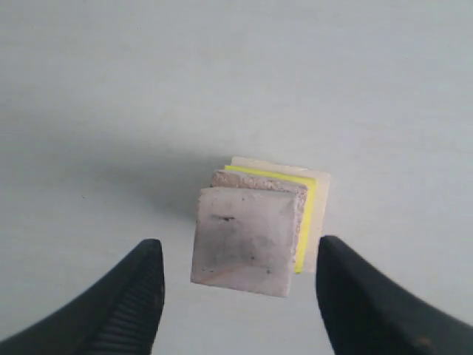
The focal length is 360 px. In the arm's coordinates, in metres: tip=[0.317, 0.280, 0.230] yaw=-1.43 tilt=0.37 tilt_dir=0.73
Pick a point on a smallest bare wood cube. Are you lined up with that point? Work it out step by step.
Smallest bare wood cube: at (244, 242)
Going straight down, the gripper lands at: (250, 247)
Offset right in the image ~ -0.003 m
Offset up in the image ~ 0.001 m
Image right, in the arm's axes = (cos(yaw), sin(yaw)) = (cos(-1.43), sin(-1.43)) = (0.140, -0.990)
Image up, in the arm's axes = (-sin(yaw), cos(yaw)) = (0.990, 0.140)
Move = offset right * image right + offset up * image up = -0.003 * (0.140, -0.990) + 0.001 * (0.990, 0.140) = (0.001, 0.003) m
Target = tip + move = (0.317, 0.280) + (0.001, 0.003) = (0.318, 0.283) m
Distance to move = sqrt(0.001**2 + 0.003**2) = 0.003 m
Lined up (within 0.02 m)? 0.003 < 0.02, so yes
